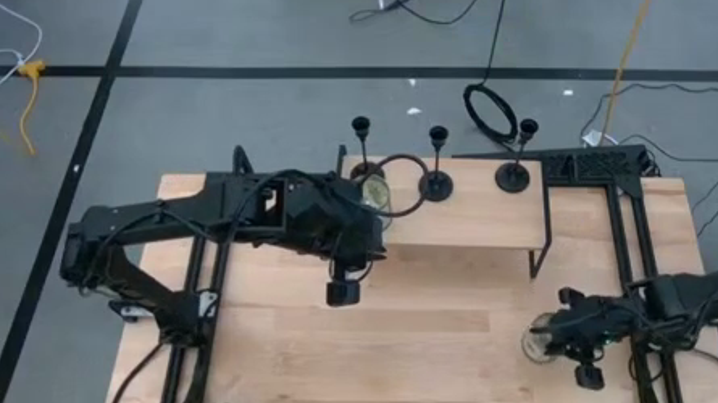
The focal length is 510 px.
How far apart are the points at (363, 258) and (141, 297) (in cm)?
36.5
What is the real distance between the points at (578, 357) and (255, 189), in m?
0.586
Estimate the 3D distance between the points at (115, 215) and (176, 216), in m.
0.081
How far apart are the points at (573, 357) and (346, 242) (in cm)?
44.6
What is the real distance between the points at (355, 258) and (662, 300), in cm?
45.6
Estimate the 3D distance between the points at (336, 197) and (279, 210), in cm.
7.1
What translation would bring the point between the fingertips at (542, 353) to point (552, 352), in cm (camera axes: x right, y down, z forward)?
1.0, -0.9, -3.0
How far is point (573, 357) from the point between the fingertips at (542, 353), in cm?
8.0
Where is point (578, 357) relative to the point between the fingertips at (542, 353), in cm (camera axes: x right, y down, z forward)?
4.1, -0.9, -7.4
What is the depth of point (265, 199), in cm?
63.3
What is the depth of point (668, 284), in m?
0.763
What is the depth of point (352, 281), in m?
0.711
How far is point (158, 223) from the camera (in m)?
0.615
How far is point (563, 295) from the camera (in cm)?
90.5
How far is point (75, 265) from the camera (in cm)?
64.4
